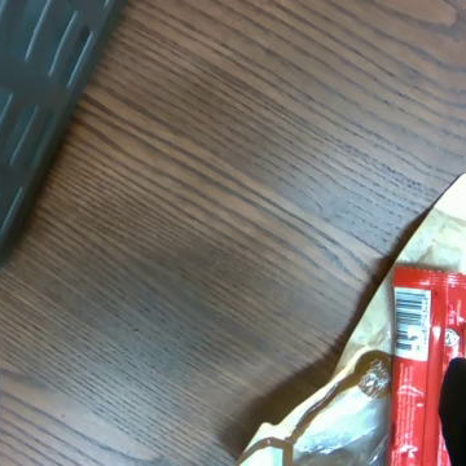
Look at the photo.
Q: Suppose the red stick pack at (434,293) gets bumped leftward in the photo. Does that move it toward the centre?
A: Yes
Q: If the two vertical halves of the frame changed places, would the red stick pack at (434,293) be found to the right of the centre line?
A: No
